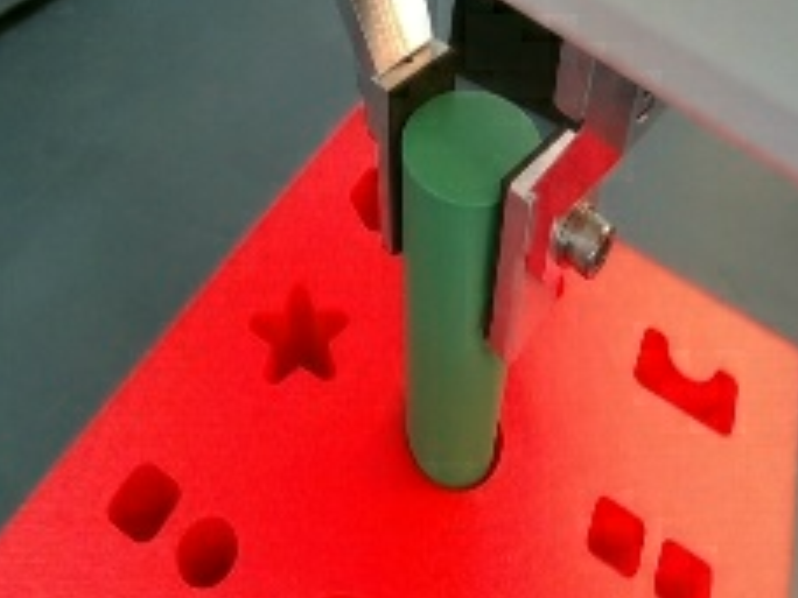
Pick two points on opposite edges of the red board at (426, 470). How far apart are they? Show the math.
True span ≈ 26.0 cm
Edge pixels: (57, 470), (796, 470)
Apparent span = 796 - 57 = 739 px
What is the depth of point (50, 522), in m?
0.165
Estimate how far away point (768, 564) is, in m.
0.188
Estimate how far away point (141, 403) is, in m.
0.186
